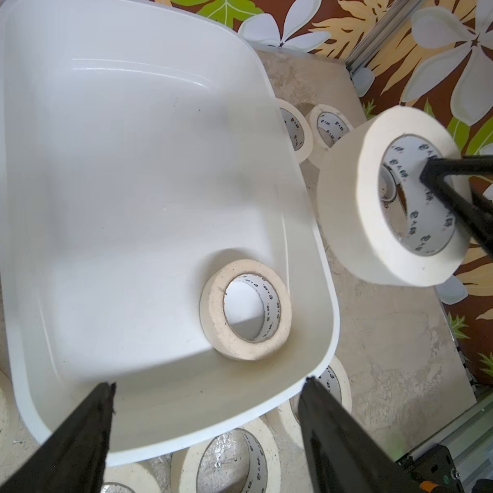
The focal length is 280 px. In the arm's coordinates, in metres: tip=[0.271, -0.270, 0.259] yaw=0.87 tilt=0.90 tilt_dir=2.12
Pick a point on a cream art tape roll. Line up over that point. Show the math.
Cream art tape roll: at (417, 255)
Going straight down, the gripper lands at: (132, 369)
Offset right in the picture ≈ 0.155 m
Offset up in the picture ≈ 0.072 m
Picture right, in the arm's axes = (cos(yaw), sin(yaw)) = (cos(0.87), sin(0.87)) = (0.645, 0.764)
Picture up, in the arm's axes = (-sin(yaw), cos(yaw)) = (-0.764, 0.645)
Move = offset right × picture right + offset up × picture up = 0.155 × (0.645, 0.764) + 0.072 × (-0.764, 0.645) = (0.045, 0.165) m
Target = tip + move = (0.271, -0.270) + (0.045, 0.165) = (0.316, -0.105) m
Length of the move = √(0.045² + 0.165²) = 0.171 m
Lined up already (within 0.02 m)? 0.171 ≥ 0.02, so no
